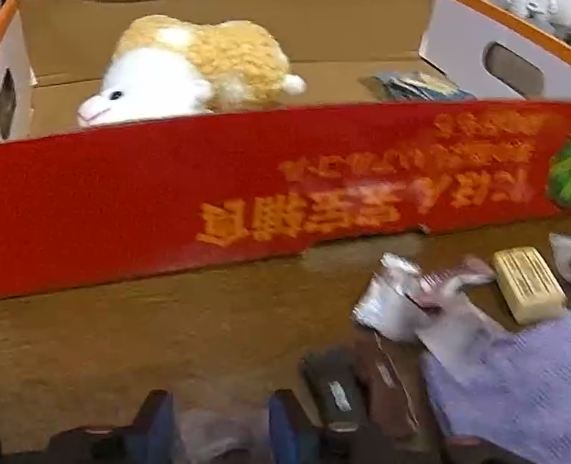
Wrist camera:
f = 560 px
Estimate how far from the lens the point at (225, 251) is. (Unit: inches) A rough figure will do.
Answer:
Depth: 9 in.
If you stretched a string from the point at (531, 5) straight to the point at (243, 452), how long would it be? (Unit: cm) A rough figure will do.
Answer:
66 cm or so.
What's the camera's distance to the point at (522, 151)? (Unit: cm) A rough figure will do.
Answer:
Roughly 24 cm.
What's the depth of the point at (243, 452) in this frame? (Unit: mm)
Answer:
It's roughly 157 mm from the lens.
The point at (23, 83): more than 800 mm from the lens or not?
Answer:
No
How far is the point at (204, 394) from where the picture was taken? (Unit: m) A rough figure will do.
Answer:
Depth: 0.18 m.
